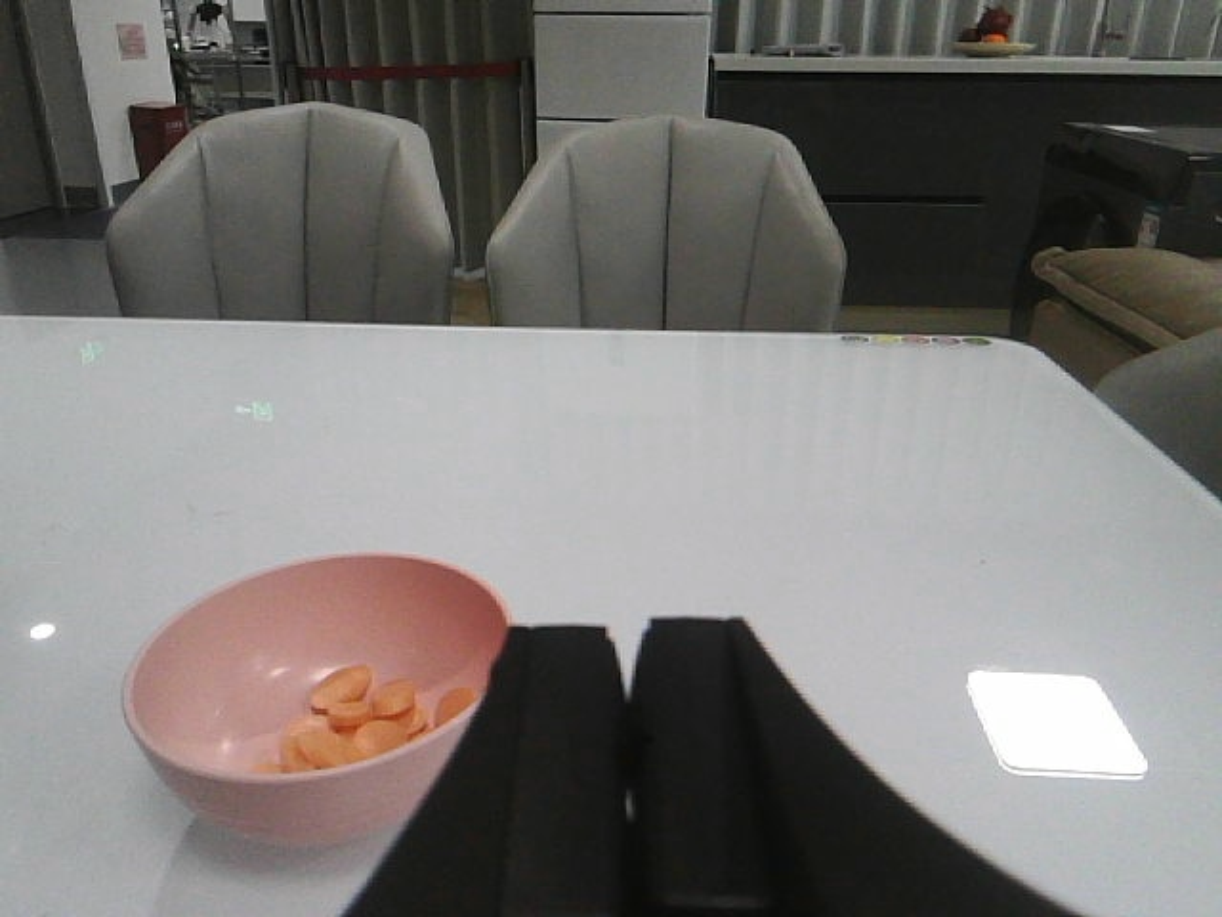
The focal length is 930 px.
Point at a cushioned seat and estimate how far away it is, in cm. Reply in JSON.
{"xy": [291, 211], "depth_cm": 129.6}
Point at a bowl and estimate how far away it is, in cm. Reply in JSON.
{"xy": [214, 686], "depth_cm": 37.1}
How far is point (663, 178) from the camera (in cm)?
125.9
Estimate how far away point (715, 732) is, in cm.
9.5
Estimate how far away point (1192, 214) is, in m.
1.477
